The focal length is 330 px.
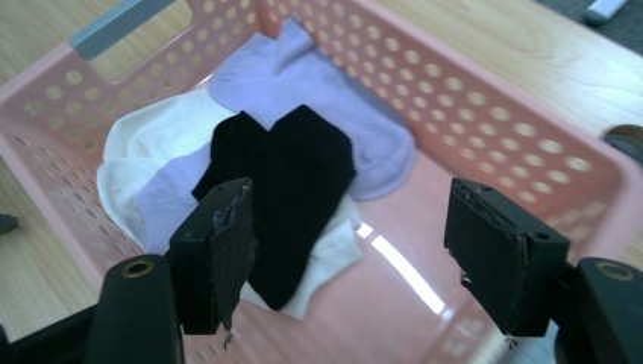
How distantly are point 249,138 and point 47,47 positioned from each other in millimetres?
249

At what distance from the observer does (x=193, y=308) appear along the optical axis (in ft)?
0.23

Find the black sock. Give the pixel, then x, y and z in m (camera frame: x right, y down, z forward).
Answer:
(293, 182), at (-0.019, 0.001, 0.224)

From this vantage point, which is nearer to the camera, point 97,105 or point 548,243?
point 548,243

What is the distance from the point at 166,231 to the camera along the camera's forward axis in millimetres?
204

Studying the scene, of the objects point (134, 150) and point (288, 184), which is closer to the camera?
point (288, 184)

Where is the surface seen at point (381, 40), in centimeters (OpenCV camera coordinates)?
(3.8, -8.9, 20.8)

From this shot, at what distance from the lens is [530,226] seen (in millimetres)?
72

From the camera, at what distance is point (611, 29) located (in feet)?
3.33

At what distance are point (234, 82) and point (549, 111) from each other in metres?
0.23

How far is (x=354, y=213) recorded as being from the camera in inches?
9.05

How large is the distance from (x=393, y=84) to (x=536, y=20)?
16.9 centimetres

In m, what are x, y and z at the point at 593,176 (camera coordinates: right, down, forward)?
(0.136, -0.002, 0.163)

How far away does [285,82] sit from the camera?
26.8 cm

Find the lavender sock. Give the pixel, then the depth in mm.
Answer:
(304, 84), 266 mm

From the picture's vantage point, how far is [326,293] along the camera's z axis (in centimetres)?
21.5

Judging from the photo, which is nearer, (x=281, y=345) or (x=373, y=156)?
(x=281, y=345)

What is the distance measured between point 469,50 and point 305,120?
0.16 meters

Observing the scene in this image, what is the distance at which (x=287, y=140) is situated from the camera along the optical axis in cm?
23.6
